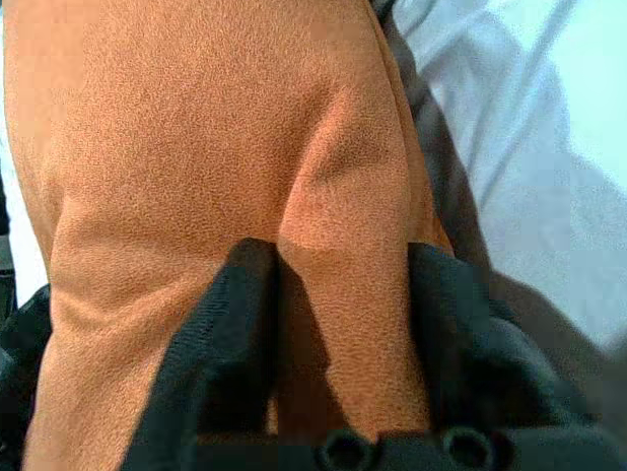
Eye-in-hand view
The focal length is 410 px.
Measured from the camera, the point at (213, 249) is 0.103m away.
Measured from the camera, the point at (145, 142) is 0.107m away.
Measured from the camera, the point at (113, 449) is 0.092m away.
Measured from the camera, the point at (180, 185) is 0.105m away.
